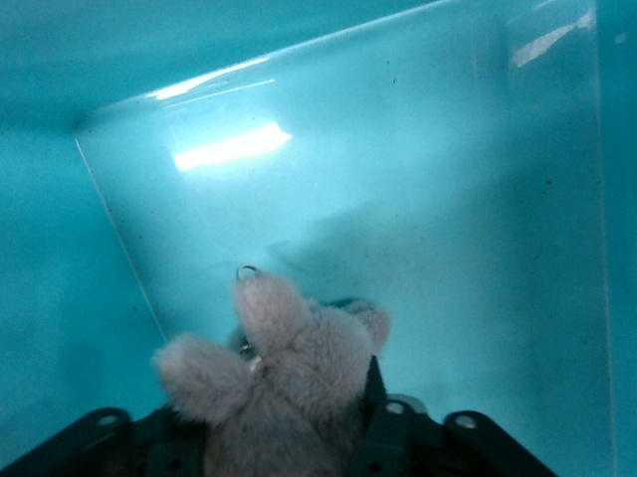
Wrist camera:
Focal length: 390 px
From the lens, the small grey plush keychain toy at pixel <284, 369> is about 129 mm away.
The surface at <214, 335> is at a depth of 203 mm.
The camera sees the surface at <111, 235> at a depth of 182 mm.
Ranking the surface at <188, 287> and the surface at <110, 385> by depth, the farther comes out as the surface at <188, 287>.
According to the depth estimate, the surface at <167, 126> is 168 mm from the camera.
